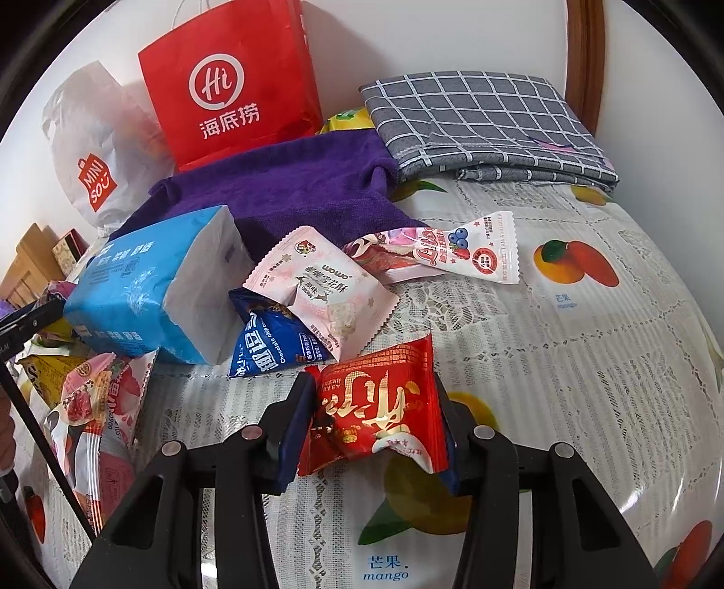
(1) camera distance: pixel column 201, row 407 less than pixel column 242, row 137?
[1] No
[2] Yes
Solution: 2
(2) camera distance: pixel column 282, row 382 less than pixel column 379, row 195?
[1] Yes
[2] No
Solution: 1
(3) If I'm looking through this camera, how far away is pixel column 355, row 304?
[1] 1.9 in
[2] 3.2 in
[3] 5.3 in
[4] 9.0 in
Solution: 3
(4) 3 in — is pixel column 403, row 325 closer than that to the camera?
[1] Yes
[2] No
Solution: 2
